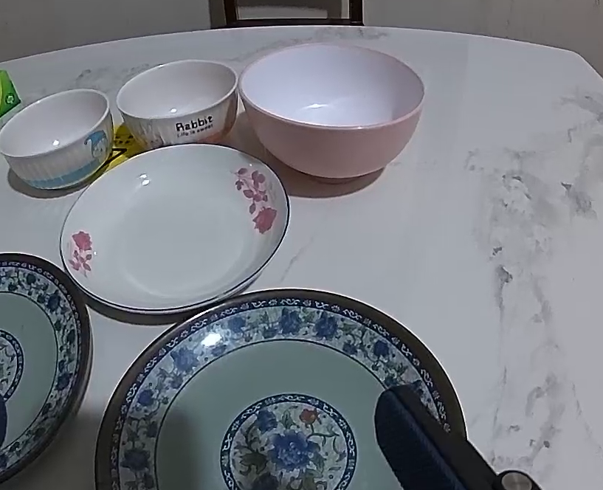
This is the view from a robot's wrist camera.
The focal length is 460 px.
Prompt: Okay, the point at (480, 105) versus the point at (42, 421): which one's closer to the camera?
Response: The point at (42, 421)

Prompt: From the camera, how far is the point at (368, 188), in centimeters?
Response: 38.2 cm

Prompt: Compute the norm of the vector from the point at (182, 317) to the point at (42, 421). Measure in centimeters.
Response: 11.5 cm

Prompt: What's the depth of the point at (93, 114) in this frame, in centimeters?
Response: 40.4 cm

Prompt: Estimate the camera's range to the point at (66, 16). Measure in centimeters.
Response: 107.0 cm

Prompt: Compute the depth of the point at (44, 418) in camera coordinates. Measure in centimeters.
Response: 22.5 cm

Prompt: Tell me the distance from the viewpoint to the point at (182, 317). Measure in centimeters.
Response: 29.2 cm

